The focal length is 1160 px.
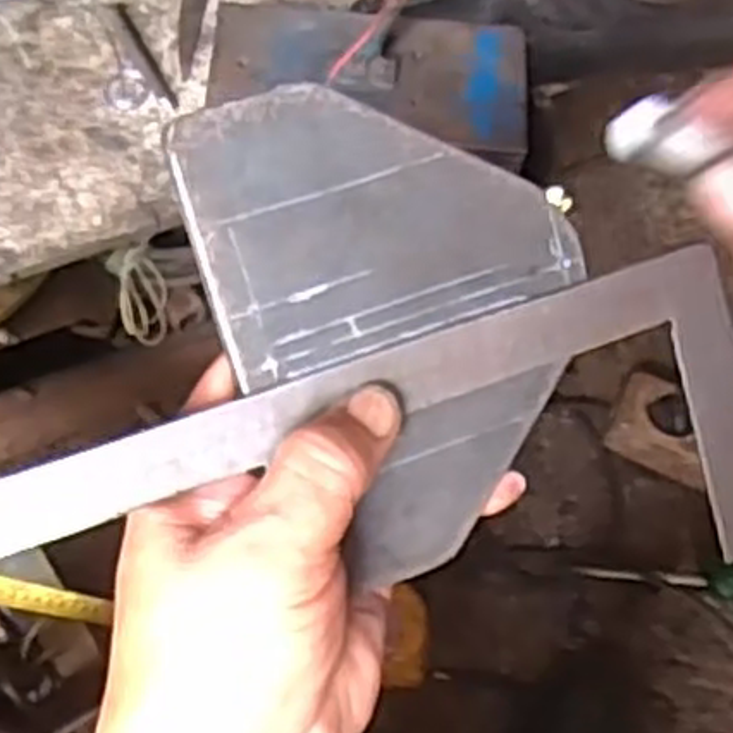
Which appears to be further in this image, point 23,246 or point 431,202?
point 23,246

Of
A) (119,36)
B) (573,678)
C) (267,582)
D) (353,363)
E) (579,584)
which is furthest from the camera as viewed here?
(579,584)

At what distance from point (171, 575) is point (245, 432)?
0.04m

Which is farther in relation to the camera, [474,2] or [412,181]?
[474,2]

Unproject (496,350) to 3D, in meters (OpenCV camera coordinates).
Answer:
(0.037, -0.005, 0.337)

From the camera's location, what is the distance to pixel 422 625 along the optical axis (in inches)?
31.32

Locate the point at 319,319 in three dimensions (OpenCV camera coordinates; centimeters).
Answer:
(-1.3, -1.3, 32.2)

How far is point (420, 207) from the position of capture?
1.075 feet

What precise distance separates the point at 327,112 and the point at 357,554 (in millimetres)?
125

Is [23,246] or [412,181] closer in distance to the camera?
[412,181]

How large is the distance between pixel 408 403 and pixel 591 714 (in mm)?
490

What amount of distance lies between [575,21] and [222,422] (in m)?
0.42

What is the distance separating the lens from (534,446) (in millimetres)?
897

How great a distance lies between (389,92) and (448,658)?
0.42 m

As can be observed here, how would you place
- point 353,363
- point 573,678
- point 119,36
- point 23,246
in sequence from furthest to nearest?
point 573,678, point 119,36, point 23,246, point 353,363

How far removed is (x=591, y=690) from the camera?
30.23 inches

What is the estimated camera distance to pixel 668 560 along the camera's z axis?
34.20 inches

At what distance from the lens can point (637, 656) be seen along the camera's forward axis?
84.3 centimetres

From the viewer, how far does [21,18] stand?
0.63 meters

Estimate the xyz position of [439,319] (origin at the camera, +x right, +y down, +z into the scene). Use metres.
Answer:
(0.021, -0.014, 0.332)

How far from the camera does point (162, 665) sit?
299 millimetres

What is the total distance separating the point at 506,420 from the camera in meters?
0.34

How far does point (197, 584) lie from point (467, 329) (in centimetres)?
10.5
